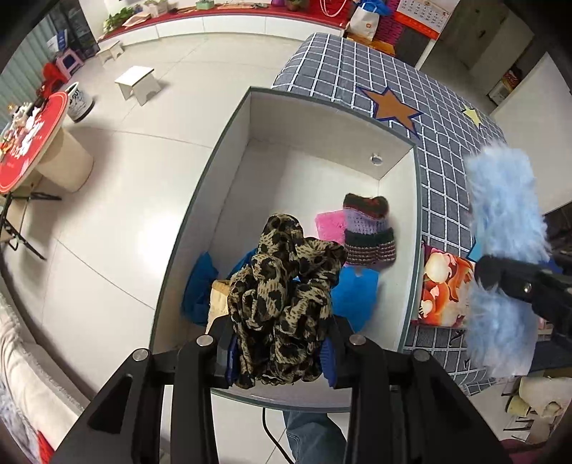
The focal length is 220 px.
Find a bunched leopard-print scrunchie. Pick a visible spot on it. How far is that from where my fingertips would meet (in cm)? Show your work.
Where the fingertips would meet: pixel (280, 300), depth ≈ 13.1 cm
Bunched leopard-print scrunchie: pixel (286, 303), depth ≈ 8.4 cm
Forward = object depth − fingertip depth = 8.4 − 13.1 = -4.7 cm
Right of the fingertips ≈ 0.2 cm
Down from the fingertips ≈ -1.1 cm
Distance = √(forward² + right² + down²) = √((-4.7)² + 0.2² + (-1.1)²) = 4.8 cm
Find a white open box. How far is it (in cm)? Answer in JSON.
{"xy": [228, 150], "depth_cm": 20.4}
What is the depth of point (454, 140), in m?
0.337
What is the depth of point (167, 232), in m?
0.806
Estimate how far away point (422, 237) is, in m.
0.280
